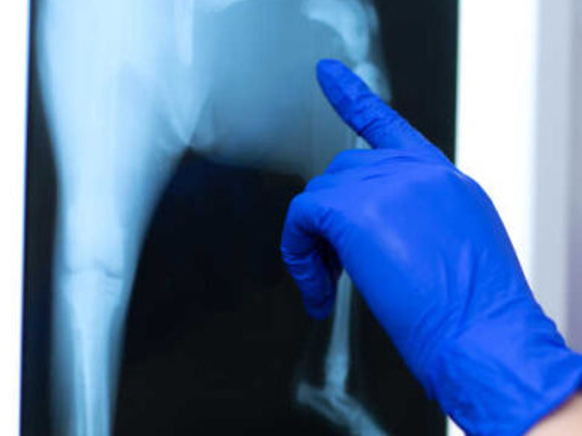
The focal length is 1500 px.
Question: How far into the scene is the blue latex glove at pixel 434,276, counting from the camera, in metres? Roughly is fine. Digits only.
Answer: 0.72

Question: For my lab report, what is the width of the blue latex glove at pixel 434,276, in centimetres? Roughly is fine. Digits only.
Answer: 10

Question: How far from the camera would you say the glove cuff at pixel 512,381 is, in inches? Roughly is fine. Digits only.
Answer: 27

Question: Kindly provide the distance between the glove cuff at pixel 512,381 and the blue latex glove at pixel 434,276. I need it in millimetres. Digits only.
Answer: 67

